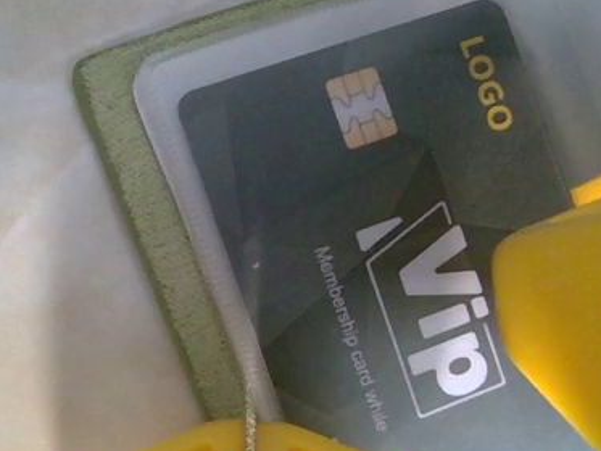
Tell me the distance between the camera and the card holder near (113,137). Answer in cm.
9.5
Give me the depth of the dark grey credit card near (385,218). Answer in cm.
10.0
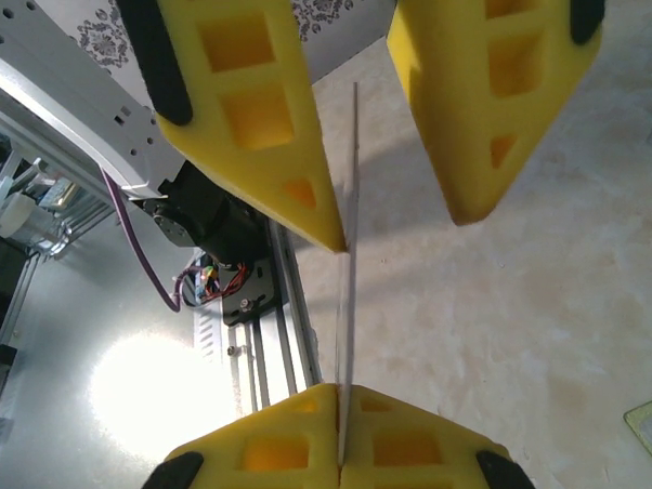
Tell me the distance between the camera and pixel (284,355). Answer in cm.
40.2
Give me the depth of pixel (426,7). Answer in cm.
8.5
